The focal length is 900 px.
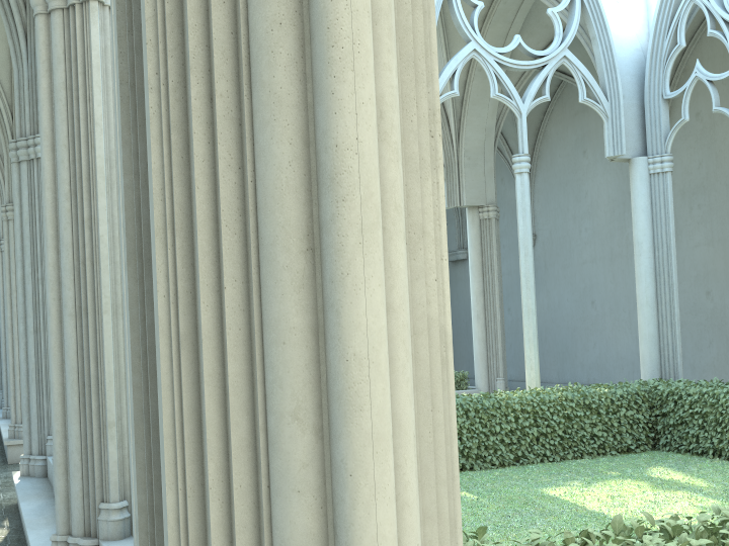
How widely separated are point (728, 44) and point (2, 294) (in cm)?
1398

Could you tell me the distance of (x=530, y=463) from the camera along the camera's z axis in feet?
35.4

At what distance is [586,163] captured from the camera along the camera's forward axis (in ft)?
69.9

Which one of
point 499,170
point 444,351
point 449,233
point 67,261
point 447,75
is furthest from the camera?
point 449,233

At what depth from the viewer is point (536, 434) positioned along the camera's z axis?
35.6 feet

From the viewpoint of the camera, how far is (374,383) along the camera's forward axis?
5.75ft

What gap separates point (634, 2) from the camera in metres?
14.3

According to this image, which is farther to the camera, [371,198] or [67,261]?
[67,261]

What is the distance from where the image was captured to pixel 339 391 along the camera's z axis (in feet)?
5.74

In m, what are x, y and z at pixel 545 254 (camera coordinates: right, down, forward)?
(4.49, -0.45, 22.82)

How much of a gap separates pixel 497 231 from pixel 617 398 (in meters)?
6.56

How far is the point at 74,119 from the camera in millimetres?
5413

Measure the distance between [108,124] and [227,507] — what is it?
407cm

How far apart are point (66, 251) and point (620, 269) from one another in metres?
16.6

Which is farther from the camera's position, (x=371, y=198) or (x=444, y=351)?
(x=444, y=351)

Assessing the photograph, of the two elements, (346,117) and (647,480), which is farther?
(647,480)

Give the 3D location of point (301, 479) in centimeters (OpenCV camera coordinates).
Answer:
(-13, 41, 177)

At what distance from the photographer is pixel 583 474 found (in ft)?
32.7

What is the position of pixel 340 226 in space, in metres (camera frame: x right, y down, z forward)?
(-0.05, -0.09, 1.76)

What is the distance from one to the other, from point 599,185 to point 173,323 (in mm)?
19955

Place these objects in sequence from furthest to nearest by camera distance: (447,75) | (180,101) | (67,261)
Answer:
1. (447,75)
2. (67,261)
3. (180,101)

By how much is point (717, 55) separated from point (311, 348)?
17.8 metres

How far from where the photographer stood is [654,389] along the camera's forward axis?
1183 centimetres
